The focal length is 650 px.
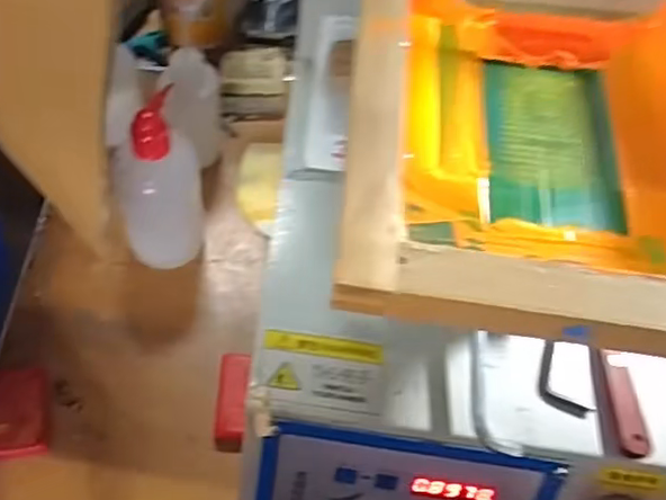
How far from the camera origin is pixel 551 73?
40.3cm

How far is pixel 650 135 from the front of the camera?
375 millimetres

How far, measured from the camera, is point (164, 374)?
0.601 meters

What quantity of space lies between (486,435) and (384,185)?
180mm

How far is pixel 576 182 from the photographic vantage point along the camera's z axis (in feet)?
1.172

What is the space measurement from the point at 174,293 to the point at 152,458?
0.551ft

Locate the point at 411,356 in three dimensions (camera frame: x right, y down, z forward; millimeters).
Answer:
(48, 70, 442)

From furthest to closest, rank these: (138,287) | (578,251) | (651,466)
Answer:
(138,287) > (651,466) > (578,251)

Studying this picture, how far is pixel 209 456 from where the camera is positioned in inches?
22.37

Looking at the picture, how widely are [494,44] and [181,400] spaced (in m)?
0.393

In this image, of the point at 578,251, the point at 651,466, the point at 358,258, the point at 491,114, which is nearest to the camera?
the point at 358,258

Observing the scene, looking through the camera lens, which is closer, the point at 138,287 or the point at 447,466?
the point at 447,466

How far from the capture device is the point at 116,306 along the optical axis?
61.9 cm

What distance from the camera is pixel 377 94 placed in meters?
0.339

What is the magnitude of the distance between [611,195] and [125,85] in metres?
0.507

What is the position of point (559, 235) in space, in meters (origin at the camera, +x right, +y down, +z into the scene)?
(0.105, -0.006, 0.341)

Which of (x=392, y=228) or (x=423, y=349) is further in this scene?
(x=423, y=349)

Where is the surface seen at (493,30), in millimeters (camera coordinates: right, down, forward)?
(87, -123, 404)

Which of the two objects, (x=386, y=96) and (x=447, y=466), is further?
(x=447, y=466)

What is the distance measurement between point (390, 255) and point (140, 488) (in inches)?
14.75

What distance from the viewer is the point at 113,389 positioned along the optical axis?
578 mm

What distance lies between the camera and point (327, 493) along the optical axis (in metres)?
0.448

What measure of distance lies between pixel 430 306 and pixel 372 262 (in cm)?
3.1
